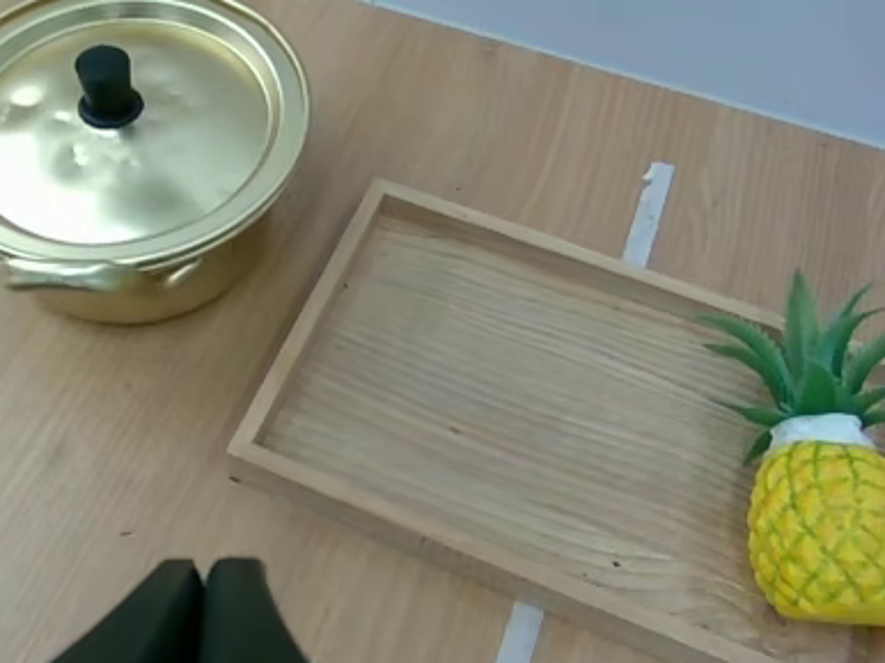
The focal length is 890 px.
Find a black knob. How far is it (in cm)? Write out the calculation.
Position in the image: (108, 83)
Edge pixels: (92, 46), (117, 128)
Size in pixels = √((117 − 92)² + (128 − 46)²) = 86 px
Actual size ≈ 3.4 cm
Depth = focal length × actual size ÷ size in pixels = 890 × 3.4 ÷ 86 = 35.2 cm
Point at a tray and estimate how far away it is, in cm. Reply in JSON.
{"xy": [533, 393], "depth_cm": 38.7}
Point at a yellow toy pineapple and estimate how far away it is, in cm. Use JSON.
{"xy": [837, 521], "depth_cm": 30.0}
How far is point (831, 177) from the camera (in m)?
0.46
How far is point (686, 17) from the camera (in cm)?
46.0
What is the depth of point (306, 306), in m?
0.39
